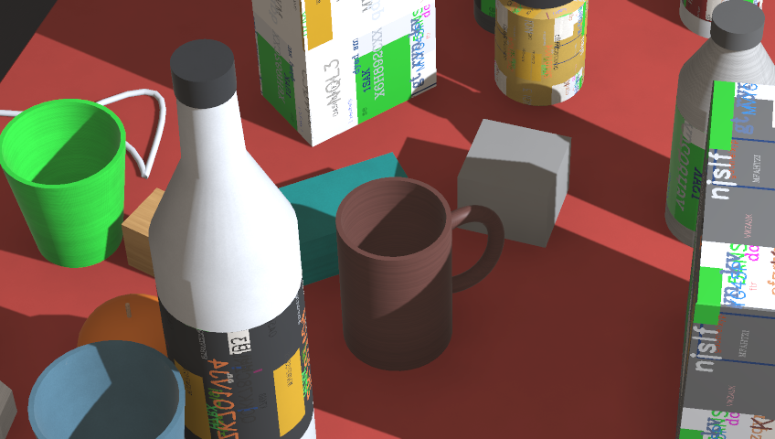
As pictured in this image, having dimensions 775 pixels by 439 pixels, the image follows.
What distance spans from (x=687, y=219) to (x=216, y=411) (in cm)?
34.1

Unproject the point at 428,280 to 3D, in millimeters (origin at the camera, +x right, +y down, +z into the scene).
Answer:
(23, 35, 1166)

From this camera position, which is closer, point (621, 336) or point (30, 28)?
point (621, 336)

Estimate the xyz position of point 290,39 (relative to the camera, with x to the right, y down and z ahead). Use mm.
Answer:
(-62, -114, 1300)

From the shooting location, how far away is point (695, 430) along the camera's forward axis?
41.80 inches

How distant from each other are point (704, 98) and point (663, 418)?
187 millimetres

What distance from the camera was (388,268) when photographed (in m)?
1.150

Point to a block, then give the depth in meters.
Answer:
(516, 179), 1.259 meters

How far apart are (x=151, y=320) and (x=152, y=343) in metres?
0.014

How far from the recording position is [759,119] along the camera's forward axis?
3.539ft

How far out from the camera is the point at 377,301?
3.846 ft

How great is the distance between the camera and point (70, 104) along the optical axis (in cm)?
126.5

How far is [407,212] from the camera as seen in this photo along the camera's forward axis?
1207 mm

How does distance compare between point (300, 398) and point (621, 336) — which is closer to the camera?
point (300, 398)

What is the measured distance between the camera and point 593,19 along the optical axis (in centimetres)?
142.9

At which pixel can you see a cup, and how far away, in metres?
(68, 156), 1.289 metres

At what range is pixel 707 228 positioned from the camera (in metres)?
1.026

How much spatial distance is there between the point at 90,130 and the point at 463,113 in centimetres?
25.3
